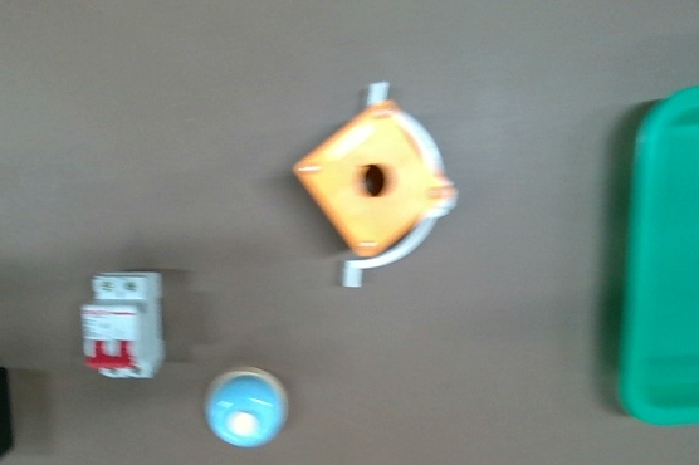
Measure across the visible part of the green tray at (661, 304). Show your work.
True size ≈ 25.2 cm
Opposite edges: (659, 103), (659, 422)
Apparent size = 422 - 103 = 319 px
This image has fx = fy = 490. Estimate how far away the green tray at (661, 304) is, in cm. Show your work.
Depth = focal length * true size / apparent size = 490 * 25.2 / 319 = 38.7 cm
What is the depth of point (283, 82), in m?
0.367
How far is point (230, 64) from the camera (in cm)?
36.3
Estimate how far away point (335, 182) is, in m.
0.323
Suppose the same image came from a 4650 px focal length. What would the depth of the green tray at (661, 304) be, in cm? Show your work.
Depth = focal length * true size / apparent size = 4650 * 25.2 / 319 = 367.3 cm
